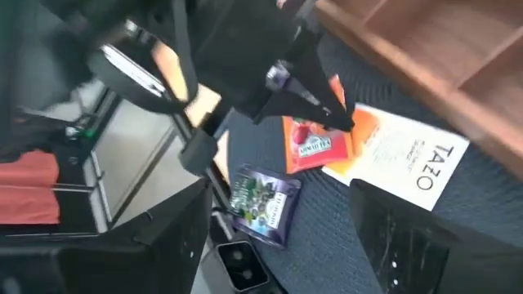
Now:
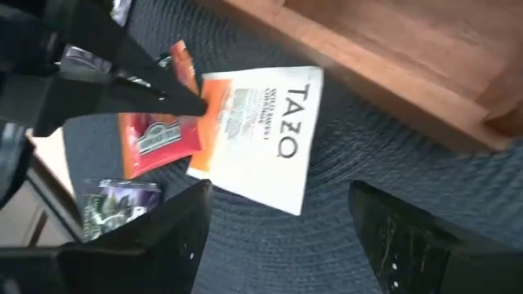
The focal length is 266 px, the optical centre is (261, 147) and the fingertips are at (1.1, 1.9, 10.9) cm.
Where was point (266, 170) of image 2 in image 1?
[402, 191]
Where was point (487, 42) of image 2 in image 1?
out of view
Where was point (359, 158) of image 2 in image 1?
[480, 205]
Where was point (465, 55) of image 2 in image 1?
out of view
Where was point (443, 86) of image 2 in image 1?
out of view
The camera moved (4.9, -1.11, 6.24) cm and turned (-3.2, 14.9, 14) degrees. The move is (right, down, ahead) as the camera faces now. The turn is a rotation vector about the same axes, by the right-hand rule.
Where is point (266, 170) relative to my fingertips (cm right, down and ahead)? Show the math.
In image 1: (402, 191)
Lens distortion: small
With the camera's turn undone = (402, 191) rotated by (3.2, -14.9, -14) degrees = (327, 149)
Disparity in x = 327 − 266 = 61 px
Pixels from centre = 327 − 261 = 66 px
Depth = (focal length × move right − pixels from centre × move ahead) / disparity = (266 × 4.9 − 66 × 6.24) / 61 = (1303.4 − 411.84) / 61 = 891.56 / 61 = 14.6 cm
Right of the camera = (x − centre x) × depth / focal length = (266 − 261) × 14.6 / 266 = 0.3 cm
Down from the camera = (y − centre y) × depth / focal length = (170 − 147) × 14.6 / 266 = 1.3 cm
Offset = (right, down, depth) − fingertips = (0.3, 1.3, 14.6) − (1.1, 1.9, 10.9) = (-0.8, -0.6, 3.7) cm
Between the fingers? no
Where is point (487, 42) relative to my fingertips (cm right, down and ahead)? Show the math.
In image 1: out of view, so can't triangulate
Estimated depth ≈ 10.3 cm
Right of the camera ≈ 8.9 cm
Down from the camera ≈ -4.1 cm
Offset = (right, down, depth) − fingertips = (8.9, -4.1, 10.3) − (1.1, 1.9, 10.9) = (7.8, -6.0, -0.6) cm
Between the fingers? no
